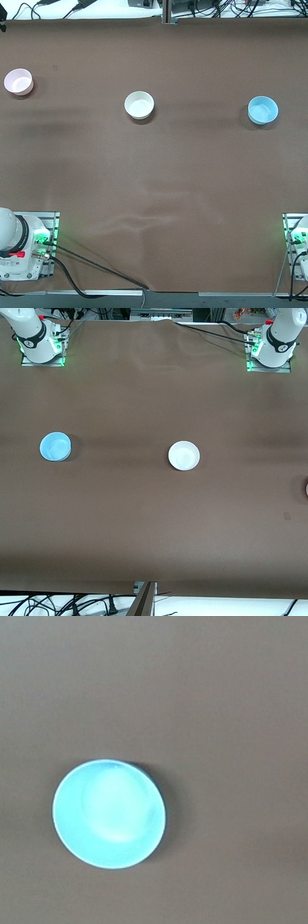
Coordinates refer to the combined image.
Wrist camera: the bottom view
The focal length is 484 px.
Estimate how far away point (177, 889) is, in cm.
56.5
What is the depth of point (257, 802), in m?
0.54
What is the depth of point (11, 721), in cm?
52.8
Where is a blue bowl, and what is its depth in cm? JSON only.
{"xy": [111, 814], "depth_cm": 54.6}
